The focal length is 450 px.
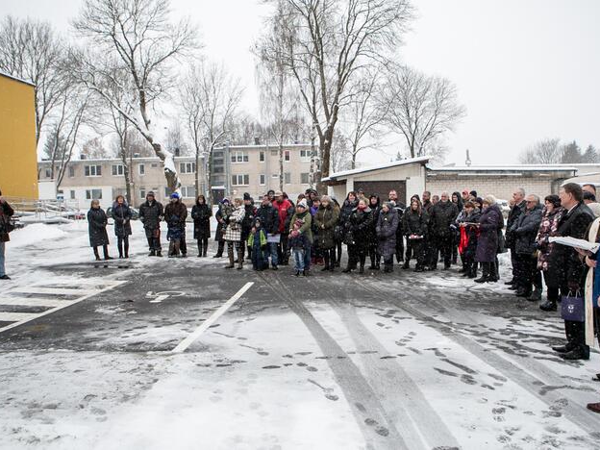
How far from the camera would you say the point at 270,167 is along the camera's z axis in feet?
201

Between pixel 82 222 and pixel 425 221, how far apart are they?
22111 mm

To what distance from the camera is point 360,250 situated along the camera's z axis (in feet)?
36.0

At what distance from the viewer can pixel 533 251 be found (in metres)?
7.64

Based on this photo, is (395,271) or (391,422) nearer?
(391,422)

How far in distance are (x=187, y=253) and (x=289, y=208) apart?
486 centimetres

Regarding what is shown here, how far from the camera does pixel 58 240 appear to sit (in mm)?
18674

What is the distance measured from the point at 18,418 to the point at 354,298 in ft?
17.9

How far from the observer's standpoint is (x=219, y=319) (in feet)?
22.3

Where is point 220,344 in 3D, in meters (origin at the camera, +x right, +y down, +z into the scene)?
(-0.95, 1.45, 5.52)

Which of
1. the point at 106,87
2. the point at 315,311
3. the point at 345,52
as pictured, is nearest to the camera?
the point at 315,311

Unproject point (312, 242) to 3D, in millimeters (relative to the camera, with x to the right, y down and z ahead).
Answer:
(309, 439, 11055)

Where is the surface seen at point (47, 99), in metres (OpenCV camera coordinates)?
(-20.77, -10.38, 38.82)

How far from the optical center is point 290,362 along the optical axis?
15.8 feet

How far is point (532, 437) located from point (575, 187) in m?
3.35

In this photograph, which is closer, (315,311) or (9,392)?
(9,392)

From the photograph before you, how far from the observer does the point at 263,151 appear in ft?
204

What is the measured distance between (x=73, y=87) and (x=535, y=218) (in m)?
39.7

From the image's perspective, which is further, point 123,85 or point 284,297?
point 123,85

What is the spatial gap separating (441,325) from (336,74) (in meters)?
22.3

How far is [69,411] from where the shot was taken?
150 inches

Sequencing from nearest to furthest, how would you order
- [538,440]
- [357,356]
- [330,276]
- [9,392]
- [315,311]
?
[538,440]
[9,392]
[357,356]
[315,311]
[330,276]

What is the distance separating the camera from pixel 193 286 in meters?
9.58
